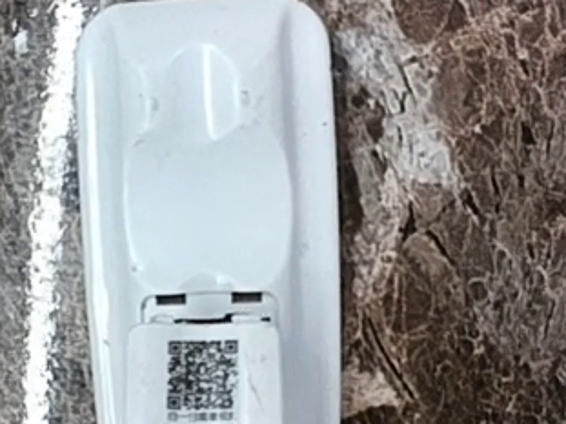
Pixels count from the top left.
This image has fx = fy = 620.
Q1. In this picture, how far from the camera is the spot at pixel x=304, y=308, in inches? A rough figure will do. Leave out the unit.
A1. 4

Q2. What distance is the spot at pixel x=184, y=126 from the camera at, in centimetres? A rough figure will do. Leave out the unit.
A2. 11

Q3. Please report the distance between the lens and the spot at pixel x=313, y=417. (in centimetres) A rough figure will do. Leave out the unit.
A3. 12

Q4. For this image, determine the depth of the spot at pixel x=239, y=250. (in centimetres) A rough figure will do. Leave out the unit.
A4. 11

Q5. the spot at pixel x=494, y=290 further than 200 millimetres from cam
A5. No.

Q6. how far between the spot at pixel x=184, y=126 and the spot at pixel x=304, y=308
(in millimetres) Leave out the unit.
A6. 39

